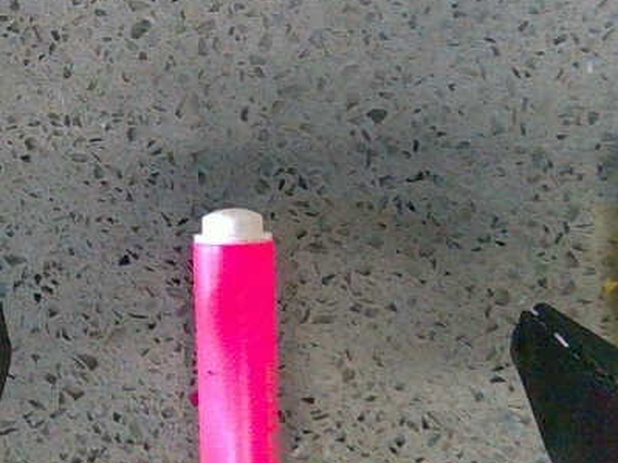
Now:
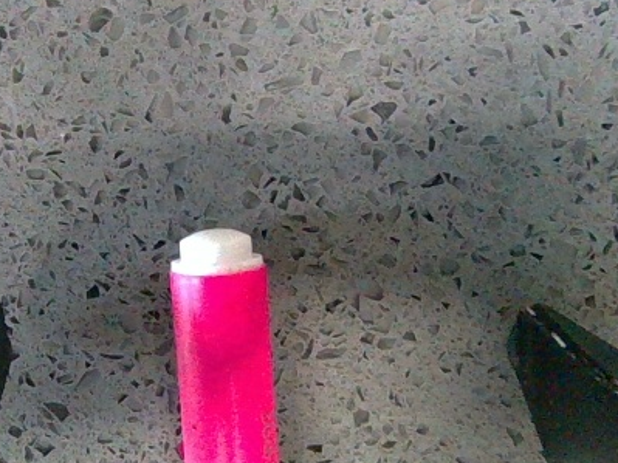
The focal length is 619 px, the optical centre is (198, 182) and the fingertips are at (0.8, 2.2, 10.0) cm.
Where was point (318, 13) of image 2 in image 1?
[325, 32]
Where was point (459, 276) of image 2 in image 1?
[435, 258]
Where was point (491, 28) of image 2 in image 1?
[469, 51]
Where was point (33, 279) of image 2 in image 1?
[72, 247]
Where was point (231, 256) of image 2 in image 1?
[245, 232]
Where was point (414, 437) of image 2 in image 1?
[392, 393]
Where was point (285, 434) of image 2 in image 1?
[284, 387]
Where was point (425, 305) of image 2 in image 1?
[405, 281]
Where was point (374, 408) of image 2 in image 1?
[359, 367]
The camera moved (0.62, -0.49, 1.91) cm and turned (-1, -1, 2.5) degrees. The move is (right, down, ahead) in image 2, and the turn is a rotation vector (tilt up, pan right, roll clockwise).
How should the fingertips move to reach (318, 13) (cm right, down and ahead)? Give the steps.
In image 1: (325, 32)
Lens distortion: small
With the camera's turn undone = (325, 32) rotated by (1, 1, -2.5) degrees = (330, 14)
Parallax in x = 330 - 318 = 12 px
Pixels from centre = 330 - 198 = 132 px
Depth = (focal length * move right - pixels from centre * move ahead) / parallax = (619 * 0.62 - 132 * 1.91) / 12 = (383.78 - 252.12) / 12 = 131.66 / 12 = 11.0 cm
Right of the camera = (x - centre x) * depth / focal length = (318 - 198) * 11.0 / 619 = 2.1 cm
Down from the camera = (y - centre y) * depth / focal length = (13 - 182) * 11.0 / 619 = -3.0 cm
Offset = (right, down, depth) - fingertips = (2.1, -3.0, 11.0) - (0.8, 2.2, 10.0) = (1.3, -5.2, 1.0) cm
If I closed now, would that point be between the fingertips? no
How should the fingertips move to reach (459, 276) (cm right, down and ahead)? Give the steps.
In image 1: (435, 258)
Lens distortion: small
With the camera's turn undone = (435, 258) rotated by (1, 1, -2.5) degrees = (450, 237)
Parallax in y = 237 - 276 = -39 px
Pixels from centre = 237 - 182 = 55 px
Depth = (focal length * move down - pixels from centre * move ahead) / parallax = (619 * (-0.49) - 55 * 1.91) / (-39) = (-303.31 - 105.05) / (-39) = -408.36 / (-39) = 10.5 cm
Right of the camera = (x - centre x) * depth / focal length = (459 - 198) * 10.5 / 619 = 4.4 cm
Down from the camera = (y - centre y) * depth / focal length = (276 - 182) * 10.5 / 619 = 1.6 cm
Offset = (right, down, depth) - fingertips = (4.4, 1.6, 10.5) - (0.8, 2.2, 10.0) = (3.6, -0.6, 0.5) cm
If I closed now, would that point be between the fingertips? maybe
